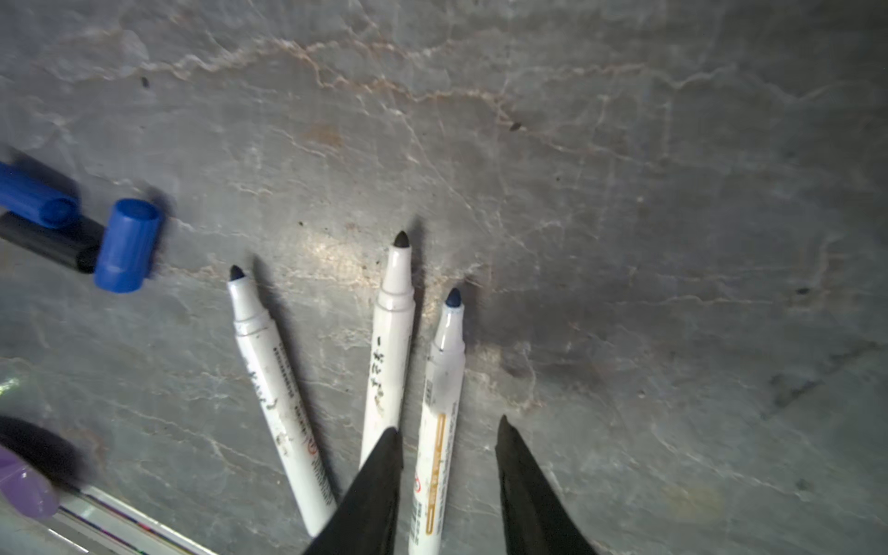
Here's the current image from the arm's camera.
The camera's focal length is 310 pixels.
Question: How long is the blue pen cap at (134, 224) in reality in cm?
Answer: Best guess, 3.6 cm.

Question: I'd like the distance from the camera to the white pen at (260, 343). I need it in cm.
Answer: It's roughly 11.6 cm from the lens.

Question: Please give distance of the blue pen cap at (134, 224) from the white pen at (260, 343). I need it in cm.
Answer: Around 5.9 cm.

